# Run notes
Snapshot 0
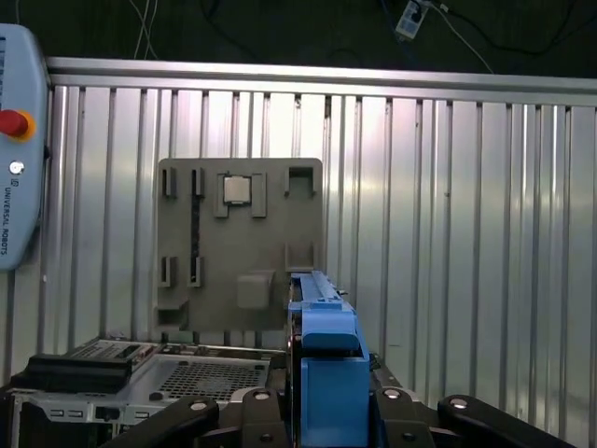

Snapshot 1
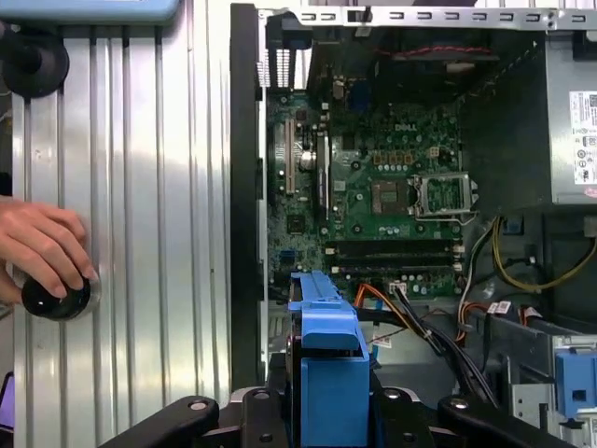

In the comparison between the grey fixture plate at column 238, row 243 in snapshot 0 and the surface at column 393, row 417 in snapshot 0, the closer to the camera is the surface at column 393, row 417 in snapshot 0.
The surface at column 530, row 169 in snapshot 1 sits 0.324 m from the camera.
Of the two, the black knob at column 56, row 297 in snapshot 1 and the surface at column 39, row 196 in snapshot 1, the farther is the surface at column 39, row 196 in snapshot 1.
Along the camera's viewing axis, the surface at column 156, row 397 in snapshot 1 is 0.435 m out.
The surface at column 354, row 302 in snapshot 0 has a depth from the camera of 0.476 m.
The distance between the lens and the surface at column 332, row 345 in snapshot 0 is 0.116 m.
